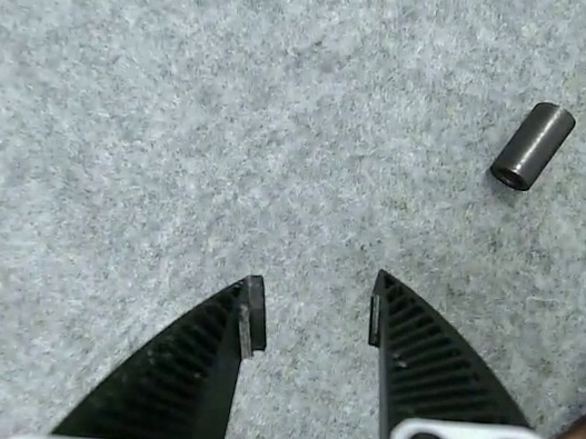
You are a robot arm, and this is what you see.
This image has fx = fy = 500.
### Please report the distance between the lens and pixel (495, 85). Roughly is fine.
Somewhere near 20 centimetres.

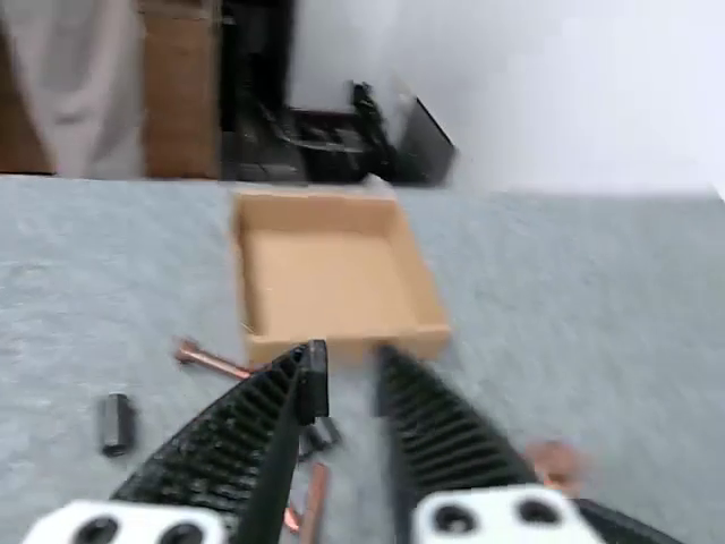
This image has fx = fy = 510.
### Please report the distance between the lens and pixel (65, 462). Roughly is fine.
Somewhere near 31 centimetres.

